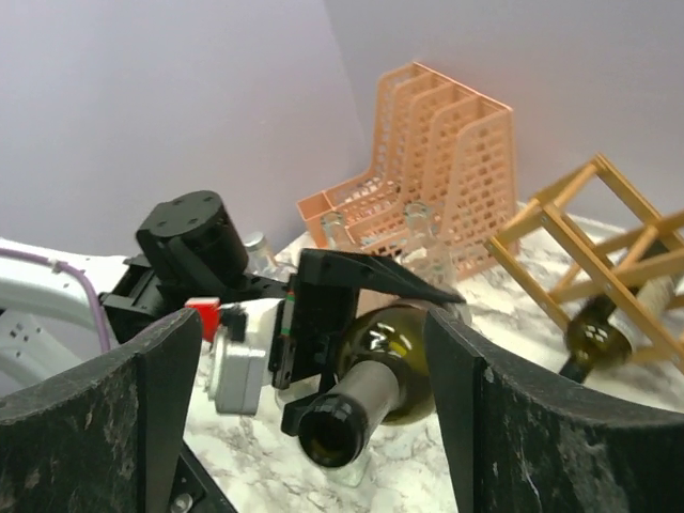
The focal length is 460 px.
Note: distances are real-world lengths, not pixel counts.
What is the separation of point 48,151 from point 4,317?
13.82 inches

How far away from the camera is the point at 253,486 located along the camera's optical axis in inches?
24.64

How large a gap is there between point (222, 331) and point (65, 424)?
190mm

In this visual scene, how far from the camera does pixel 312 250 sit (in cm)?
30.6

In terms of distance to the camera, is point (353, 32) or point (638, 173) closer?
point (638, 173)

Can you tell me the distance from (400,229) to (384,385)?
68.7 centimetres

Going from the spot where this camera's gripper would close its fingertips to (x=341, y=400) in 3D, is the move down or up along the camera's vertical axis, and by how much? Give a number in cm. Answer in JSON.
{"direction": "down", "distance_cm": 4.1}

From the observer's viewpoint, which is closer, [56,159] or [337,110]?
[56,159]

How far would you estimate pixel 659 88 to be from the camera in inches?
24.83

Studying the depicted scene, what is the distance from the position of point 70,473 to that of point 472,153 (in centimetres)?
67.2

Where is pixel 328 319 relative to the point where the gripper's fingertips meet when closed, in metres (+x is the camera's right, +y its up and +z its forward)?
(-0.001, -0.024, 0.175)

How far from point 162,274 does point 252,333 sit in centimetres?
13.1

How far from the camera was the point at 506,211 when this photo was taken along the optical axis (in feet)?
2.481

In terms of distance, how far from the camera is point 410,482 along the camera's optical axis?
57.3 cm

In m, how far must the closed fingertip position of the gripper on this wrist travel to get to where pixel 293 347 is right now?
0.171

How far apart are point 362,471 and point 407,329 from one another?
403 mm

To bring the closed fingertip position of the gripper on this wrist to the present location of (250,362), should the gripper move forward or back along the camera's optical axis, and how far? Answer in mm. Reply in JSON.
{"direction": "forward", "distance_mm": 108}

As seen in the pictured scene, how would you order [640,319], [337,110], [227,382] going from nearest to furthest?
1. [227,382]
2. [640,319]
3. [337,110]

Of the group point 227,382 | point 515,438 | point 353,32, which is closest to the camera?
point 515,438

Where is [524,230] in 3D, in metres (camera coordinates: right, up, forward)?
(0.223, 0.032, 0.573)

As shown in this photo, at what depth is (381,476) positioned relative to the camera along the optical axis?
0.589m

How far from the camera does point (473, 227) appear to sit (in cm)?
75.5

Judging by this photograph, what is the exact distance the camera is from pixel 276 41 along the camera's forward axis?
36.45 inches

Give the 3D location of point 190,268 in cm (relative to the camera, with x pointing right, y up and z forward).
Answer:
(-11.0, -0.9, 33.2)

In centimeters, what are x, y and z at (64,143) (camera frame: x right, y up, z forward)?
(-44.7, 18.1, 73.0)

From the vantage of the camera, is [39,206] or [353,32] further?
[353,32]

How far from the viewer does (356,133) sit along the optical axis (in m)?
1.142
